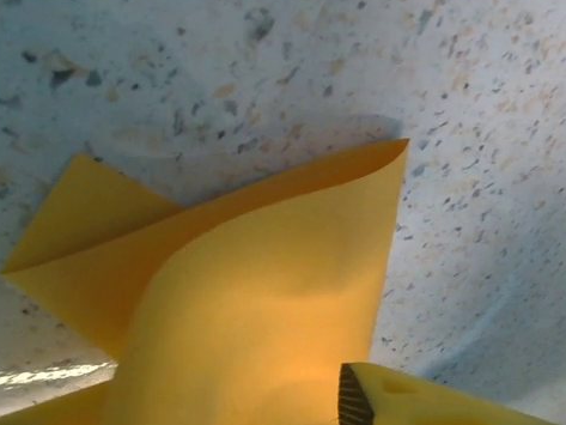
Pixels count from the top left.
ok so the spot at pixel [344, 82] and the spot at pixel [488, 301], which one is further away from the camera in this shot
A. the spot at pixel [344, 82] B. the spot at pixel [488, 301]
B. the spot at pixel [488, 301]
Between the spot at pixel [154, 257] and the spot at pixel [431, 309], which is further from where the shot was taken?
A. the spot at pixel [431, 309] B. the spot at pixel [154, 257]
A. the spot at pixel [431, 309]
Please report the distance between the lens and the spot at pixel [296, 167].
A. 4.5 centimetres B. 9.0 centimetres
B. 9.0 centimetres
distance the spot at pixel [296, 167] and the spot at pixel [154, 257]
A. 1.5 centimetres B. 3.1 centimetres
B. 3.1 centimetres
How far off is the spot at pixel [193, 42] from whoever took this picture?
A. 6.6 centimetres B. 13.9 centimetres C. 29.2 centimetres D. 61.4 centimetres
A. 6.6 centimetres
